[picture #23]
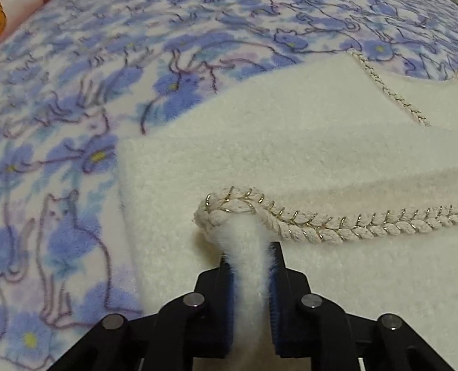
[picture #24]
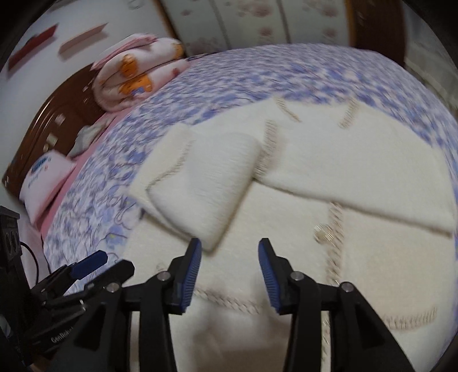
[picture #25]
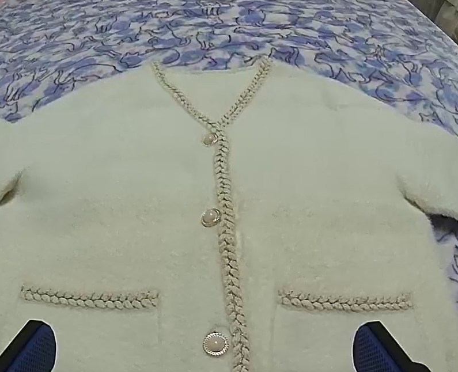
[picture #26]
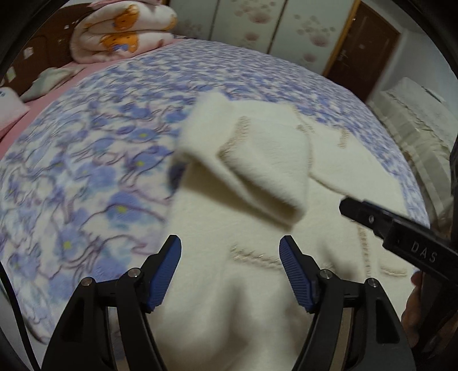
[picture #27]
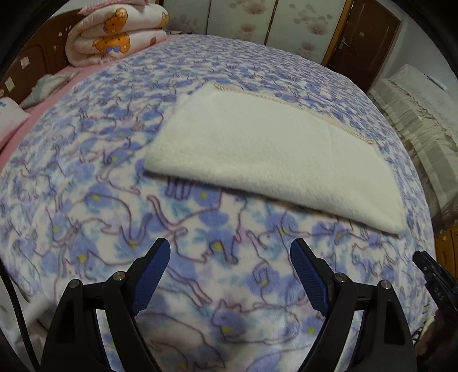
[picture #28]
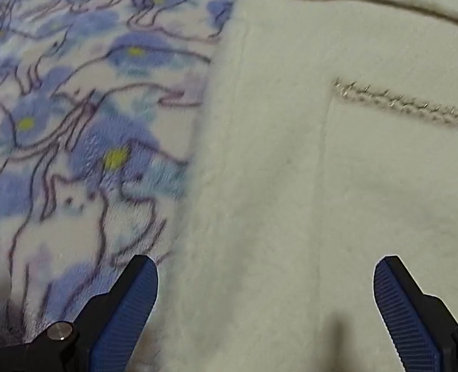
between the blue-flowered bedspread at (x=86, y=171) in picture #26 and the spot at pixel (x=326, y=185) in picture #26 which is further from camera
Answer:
spot at pixel (x=326, y=185) in picture #26
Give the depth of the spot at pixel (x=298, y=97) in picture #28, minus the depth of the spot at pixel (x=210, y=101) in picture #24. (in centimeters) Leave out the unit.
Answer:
-27.7
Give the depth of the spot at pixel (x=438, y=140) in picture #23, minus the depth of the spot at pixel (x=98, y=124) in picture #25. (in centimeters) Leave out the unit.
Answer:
-31.1
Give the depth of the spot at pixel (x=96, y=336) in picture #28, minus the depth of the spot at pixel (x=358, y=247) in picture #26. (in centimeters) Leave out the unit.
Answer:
-13.4
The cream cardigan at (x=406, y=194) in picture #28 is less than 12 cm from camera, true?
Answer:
No
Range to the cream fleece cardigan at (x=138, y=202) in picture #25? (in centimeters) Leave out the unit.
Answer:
39.1
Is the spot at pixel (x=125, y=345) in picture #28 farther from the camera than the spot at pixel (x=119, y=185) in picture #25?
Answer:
No
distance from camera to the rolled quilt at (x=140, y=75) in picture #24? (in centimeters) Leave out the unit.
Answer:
78.5
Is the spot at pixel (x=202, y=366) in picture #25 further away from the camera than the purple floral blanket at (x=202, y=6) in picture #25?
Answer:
No
